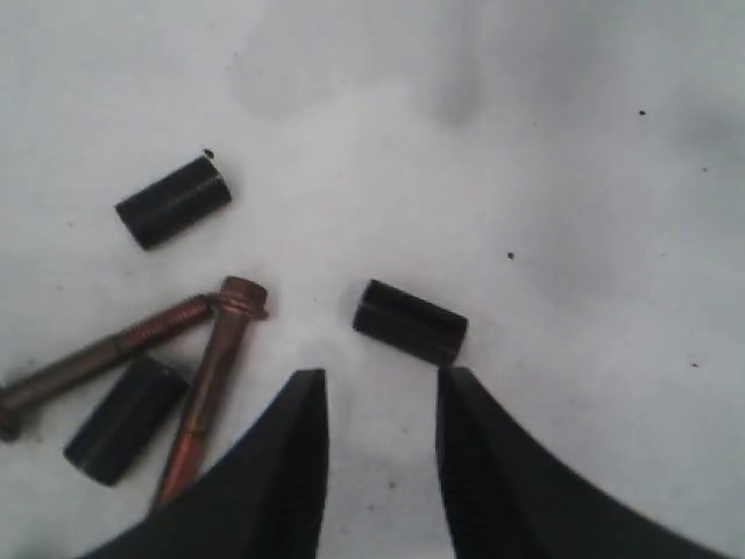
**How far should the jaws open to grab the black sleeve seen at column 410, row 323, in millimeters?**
17 mm

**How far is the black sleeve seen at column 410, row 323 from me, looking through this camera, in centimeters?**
18 cm

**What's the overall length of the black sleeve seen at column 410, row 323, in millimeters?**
34 mm

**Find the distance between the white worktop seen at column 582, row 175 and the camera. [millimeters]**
219 mm

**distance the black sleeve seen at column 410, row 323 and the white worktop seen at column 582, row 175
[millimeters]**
94 mm

